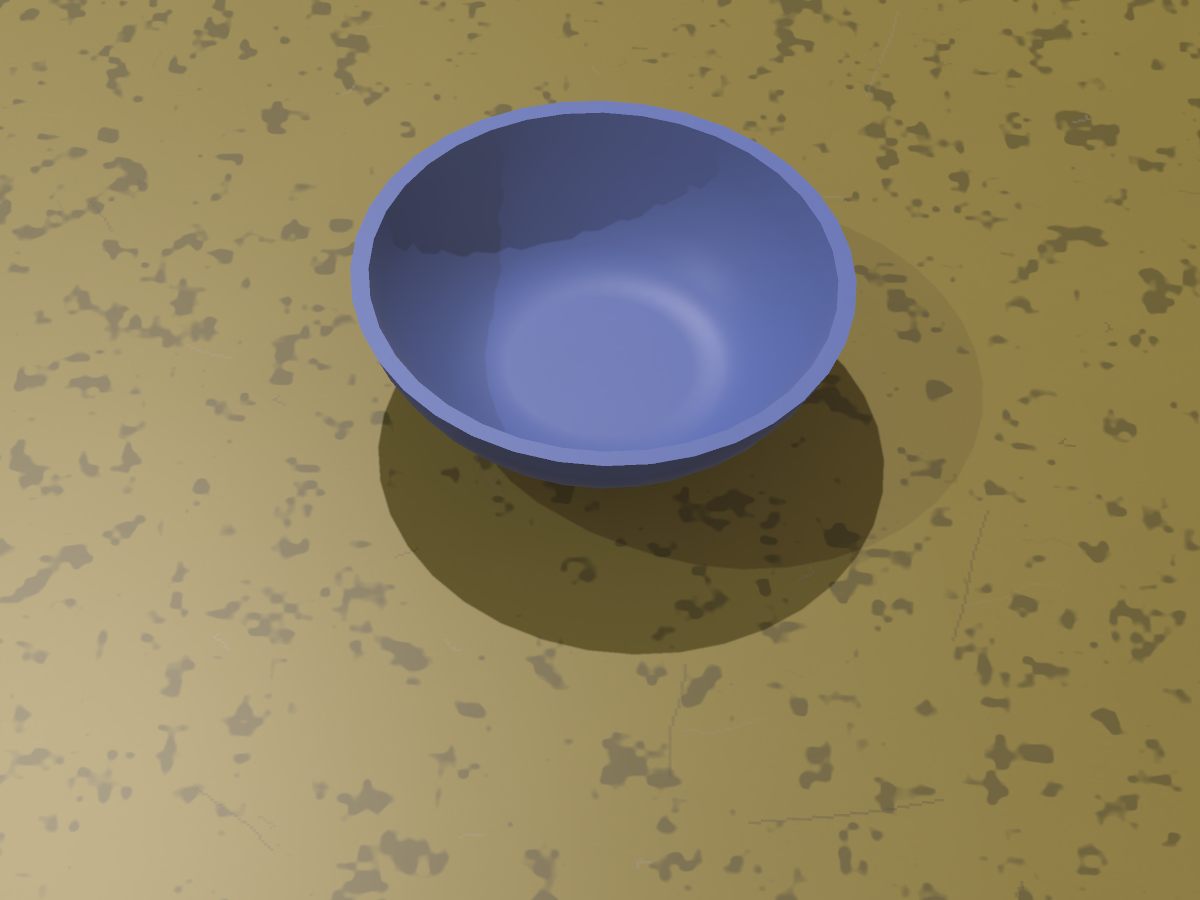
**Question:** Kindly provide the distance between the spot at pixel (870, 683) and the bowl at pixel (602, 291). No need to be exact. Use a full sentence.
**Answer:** A string stretched from the spot at pixel (870, 683) to the bowl at pixel (602, 291) would measure 0.09 m.

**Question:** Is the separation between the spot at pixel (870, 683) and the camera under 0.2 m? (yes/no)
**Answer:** no

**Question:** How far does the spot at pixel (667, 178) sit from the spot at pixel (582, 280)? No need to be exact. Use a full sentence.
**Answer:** A string stretched from the spot at pixel (582, 280) to the spot at pixel (667, 178) would measure 0.02 m.

